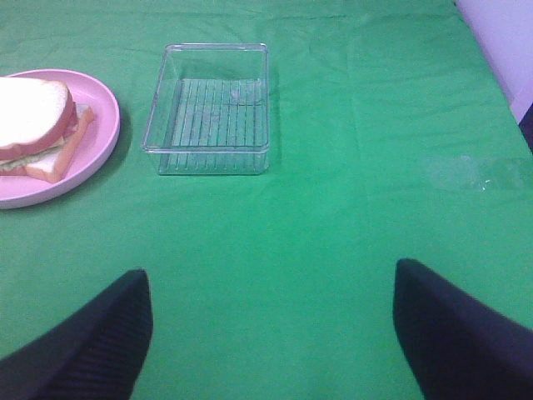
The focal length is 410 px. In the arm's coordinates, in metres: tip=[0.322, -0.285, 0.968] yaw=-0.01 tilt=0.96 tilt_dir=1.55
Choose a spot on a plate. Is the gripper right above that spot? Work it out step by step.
Plate: pixel (19, 191)
Spot straight below the gripper: below the image
Error right in the image ≈ -0.245 m
Error up in the image ≈ 0.199 m
Image right, in the arm's axes = (cos(yaw), sin(yaw)) = (cos(-0.01), sin(-0.01)) = (1.000, -0.010)
Image up, in the arm's axes = (-sin(yaw), cos(yaw)) = (0.010, 1.000)
Move = error right × image right + error up × image up = -0.245 × (1.000, -0.010) + 0.199 × (0.010, 1.000) = (-0.243, 0.201) m
Target = tip + move = (0.322, -0.285) + (-0.243, 0.201) = (0.079, -0.084) m
Length of the move = √((-0.243)² + 0.201²) = 0.315 m
Lined up (within 0.02 m)? 0.315 ≥ 0.02, so no
